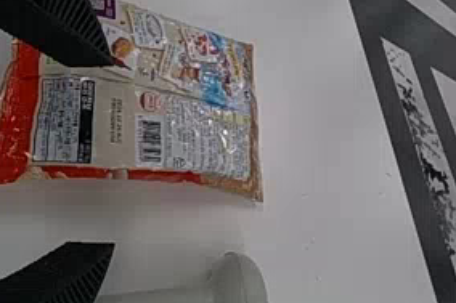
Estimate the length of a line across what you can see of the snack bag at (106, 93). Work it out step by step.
Real size ~ 20.7 cm
Opposite edges: (4, 88), (255, 102)
Size in the image = sqrt((255 - 4)**2 + (102 - 88)**2) = 251 px
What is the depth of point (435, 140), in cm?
250.2
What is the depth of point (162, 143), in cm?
26.0
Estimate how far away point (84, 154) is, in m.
0.231
